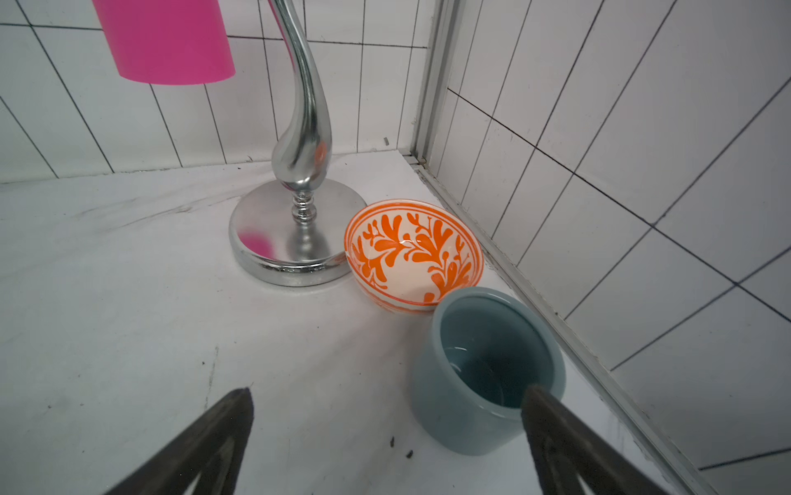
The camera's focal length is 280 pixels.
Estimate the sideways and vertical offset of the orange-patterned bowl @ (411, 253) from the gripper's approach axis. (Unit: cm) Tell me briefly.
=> You'd move 2.6 cm to the right and 4.3 cm down.
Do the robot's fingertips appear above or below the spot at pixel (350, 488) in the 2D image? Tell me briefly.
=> The robot's fingertips appear above the spot at pixel (350, 488) in the 2D image.
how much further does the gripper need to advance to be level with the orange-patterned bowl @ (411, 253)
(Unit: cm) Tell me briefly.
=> Around 18.5 cm forward.
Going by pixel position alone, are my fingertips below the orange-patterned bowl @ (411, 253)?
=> Yes.
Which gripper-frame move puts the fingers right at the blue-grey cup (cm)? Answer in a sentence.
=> Shift 3.7 cm to the right, 6.0 cm down and 4.0 cm forward.
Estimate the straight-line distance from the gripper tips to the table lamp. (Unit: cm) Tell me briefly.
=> About 21.3 cm from the table lamp.
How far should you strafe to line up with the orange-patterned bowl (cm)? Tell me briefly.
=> Maybe 2.6 cm to the right.
